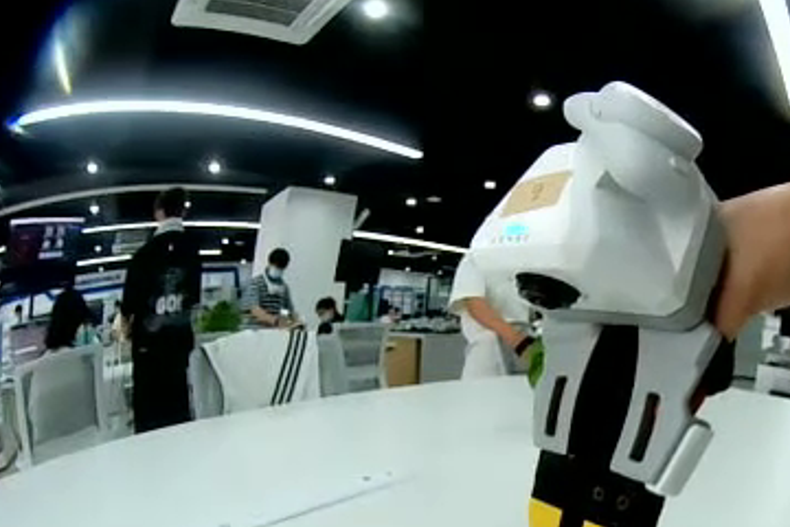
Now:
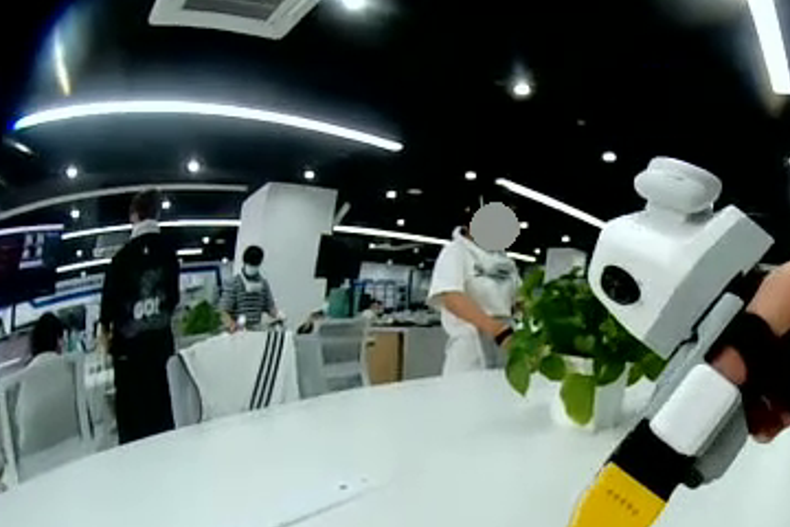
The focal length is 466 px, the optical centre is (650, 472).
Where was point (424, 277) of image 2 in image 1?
[443, 285]
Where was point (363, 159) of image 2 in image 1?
[383, 166]
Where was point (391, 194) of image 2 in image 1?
[411, 201]
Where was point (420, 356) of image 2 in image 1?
[437, 362]
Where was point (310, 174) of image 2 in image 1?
[331, 180]
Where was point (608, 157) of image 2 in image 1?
hidden
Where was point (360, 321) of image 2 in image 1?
[379, 326]
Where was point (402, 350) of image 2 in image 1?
[420, 355]
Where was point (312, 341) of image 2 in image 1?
[334, 342]
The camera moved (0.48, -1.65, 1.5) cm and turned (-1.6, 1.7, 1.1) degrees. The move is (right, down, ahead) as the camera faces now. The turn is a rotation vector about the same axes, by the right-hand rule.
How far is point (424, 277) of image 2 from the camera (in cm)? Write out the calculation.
Match in image 1: (443, 285)
Lens distortion: too large to triangulate
Estimated depth ≈ 552.2 cm
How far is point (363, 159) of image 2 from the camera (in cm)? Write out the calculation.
Match in image 1: (383, 166)
Lens distortion: too large to triangulate
Estimated depth ≈ 350.2 cm
